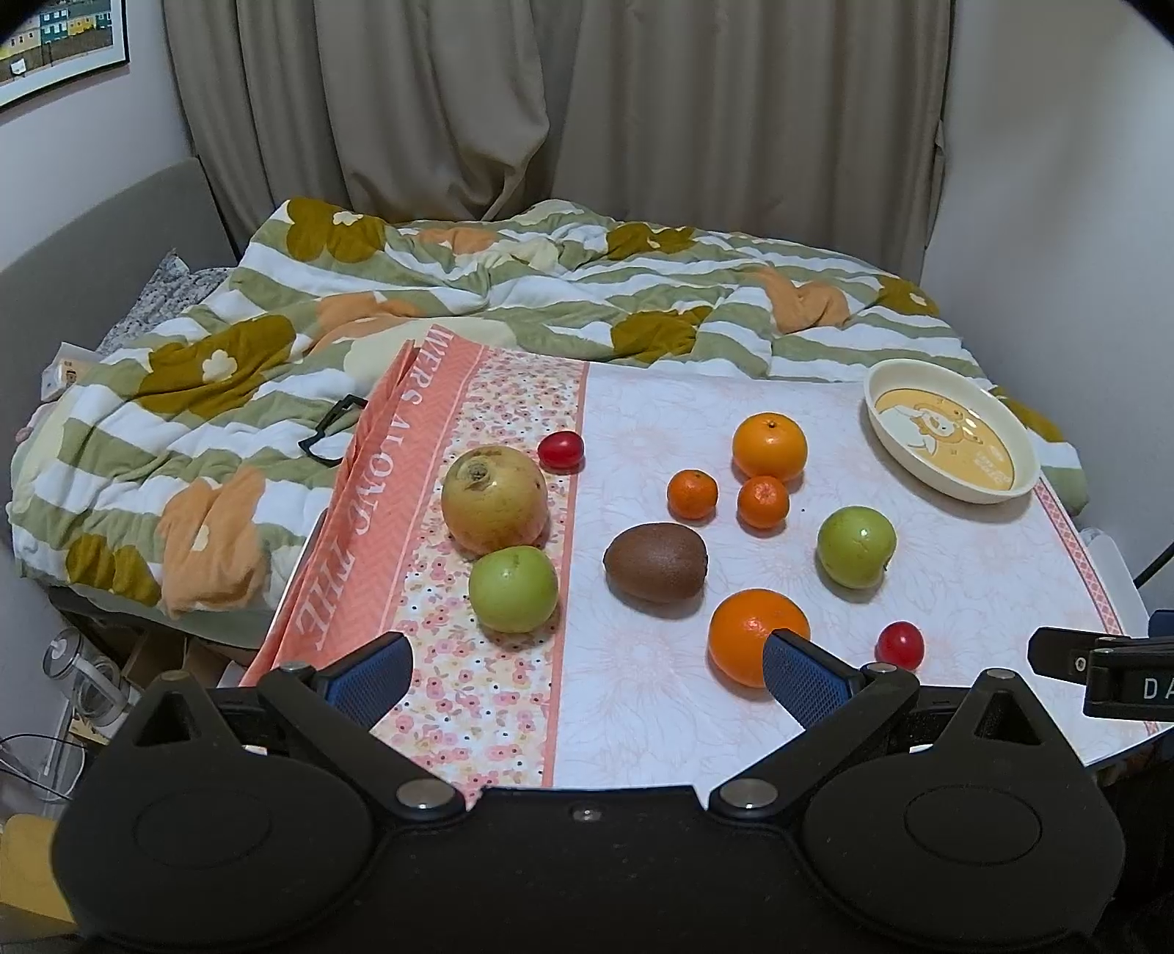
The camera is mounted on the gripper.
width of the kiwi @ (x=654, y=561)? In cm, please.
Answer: 6.3
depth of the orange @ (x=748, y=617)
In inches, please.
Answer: 11.3
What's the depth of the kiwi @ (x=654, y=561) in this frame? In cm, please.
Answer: 32.2
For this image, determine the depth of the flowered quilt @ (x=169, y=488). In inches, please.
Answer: 26.3
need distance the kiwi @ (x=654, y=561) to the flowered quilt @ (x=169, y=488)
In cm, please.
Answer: 77.3
